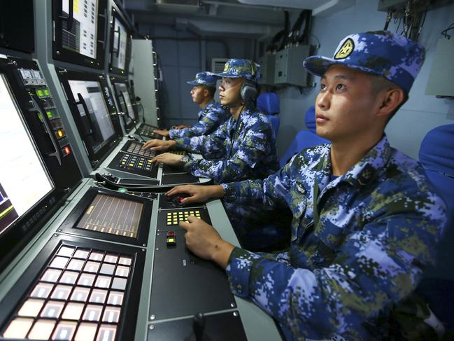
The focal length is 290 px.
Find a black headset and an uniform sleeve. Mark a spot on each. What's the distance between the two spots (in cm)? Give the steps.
Black headset: pixel (249, 85), depth: about 134.4 cm
Uniform sleeve: pixel (235, 161), depth: about 120.3 cm
Offset in the image plane: about 35.6 cm
Depth offset = 134.4 - 120.3 = 14.1 cm
Distance = sqrt(offset in the image plane^2 + depth offset^2) = sqrt(35.6^2 + 14.1^2) = 38.3 cm
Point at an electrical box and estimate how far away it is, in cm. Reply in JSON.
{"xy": [292, 66], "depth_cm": 242.6}
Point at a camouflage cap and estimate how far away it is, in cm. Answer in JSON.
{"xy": [376, 57], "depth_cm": 64.9}
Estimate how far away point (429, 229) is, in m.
0.570
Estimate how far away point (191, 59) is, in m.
3.411
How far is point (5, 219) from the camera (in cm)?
59.3
